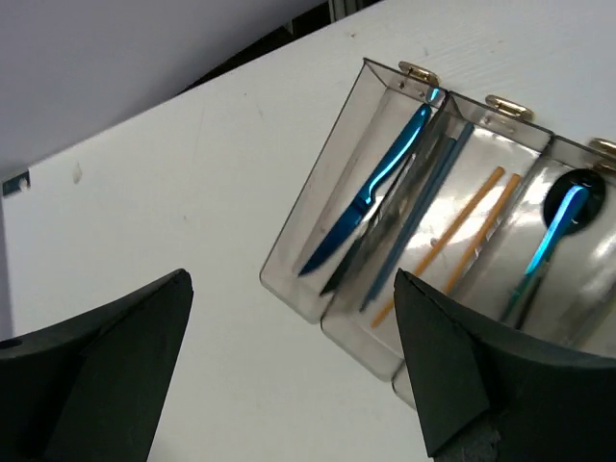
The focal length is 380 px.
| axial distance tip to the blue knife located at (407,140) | 21.8 cm |
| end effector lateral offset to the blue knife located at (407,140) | 10.0 cm right |
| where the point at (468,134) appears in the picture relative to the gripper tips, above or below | above |
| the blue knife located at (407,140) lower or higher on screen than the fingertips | higher |
